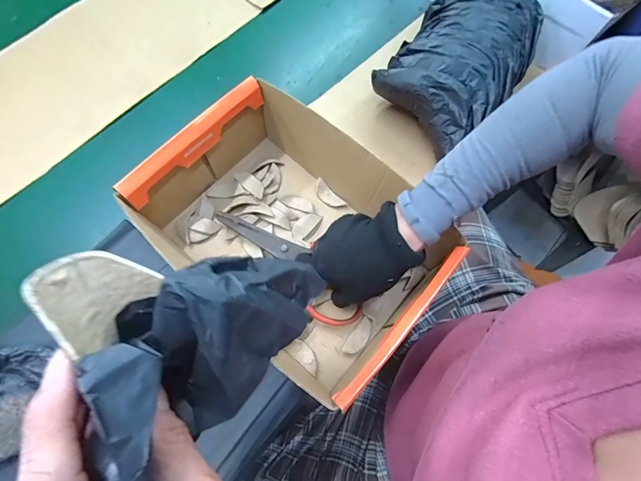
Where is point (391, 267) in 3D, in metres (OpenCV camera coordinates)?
(0.066, 0.025, 0.324)

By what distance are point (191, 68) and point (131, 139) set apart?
0.15 metres

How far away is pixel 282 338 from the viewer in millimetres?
188

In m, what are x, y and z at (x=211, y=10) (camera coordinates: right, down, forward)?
(-0.189, -0.399, 0.609)

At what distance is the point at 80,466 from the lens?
11.4 cm

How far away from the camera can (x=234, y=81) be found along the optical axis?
1.882 ft

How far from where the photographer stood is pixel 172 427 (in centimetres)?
15.7

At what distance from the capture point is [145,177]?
13.99 inches

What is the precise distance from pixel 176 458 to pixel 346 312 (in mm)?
282

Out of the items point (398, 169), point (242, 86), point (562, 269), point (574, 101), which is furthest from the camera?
point (562, 269)

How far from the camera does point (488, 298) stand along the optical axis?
45.9cm

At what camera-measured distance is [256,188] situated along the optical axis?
45.1 centimetres

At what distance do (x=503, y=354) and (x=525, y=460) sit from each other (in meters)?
0.06

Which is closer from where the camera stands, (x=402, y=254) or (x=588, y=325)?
(x=588, y=325)

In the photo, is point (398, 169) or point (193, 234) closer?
point (193, 234)

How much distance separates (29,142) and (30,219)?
140mm

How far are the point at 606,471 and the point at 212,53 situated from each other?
668 millimetres

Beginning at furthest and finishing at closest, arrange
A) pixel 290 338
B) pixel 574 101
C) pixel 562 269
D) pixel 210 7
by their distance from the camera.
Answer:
pixel 562 269
pixel 210 7
pixel 574 101
pixel 290 338

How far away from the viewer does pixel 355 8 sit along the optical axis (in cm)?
61.0

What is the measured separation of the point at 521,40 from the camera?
0.46 m

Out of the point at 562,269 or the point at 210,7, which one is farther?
the point at 562,269

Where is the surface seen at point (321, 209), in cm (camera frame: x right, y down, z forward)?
(0.1, -4.1, 45.9)

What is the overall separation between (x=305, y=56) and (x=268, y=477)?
2.275 feet
